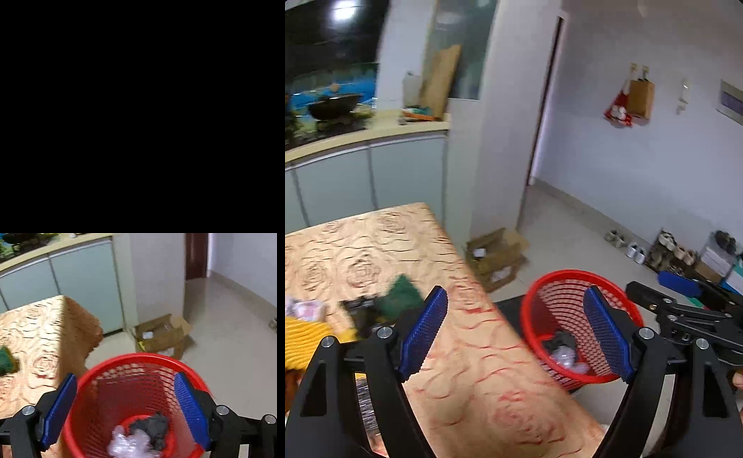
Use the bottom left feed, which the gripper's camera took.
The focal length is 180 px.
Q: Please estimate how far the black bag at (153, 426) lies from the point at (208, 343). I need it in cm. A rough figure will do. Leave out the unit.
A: 106
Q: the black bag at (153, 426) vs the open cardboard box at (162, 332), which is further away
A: open cardboard box
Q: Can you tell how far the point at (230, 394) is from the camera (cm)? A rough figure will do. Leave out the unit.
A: 93
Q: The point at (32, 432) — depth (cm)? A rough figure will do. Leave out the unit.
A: 6
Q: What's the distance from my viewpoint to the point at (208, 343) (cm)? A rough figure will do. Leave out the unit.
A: 125
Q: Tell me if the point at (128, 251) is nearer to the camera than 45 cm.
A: Nope.
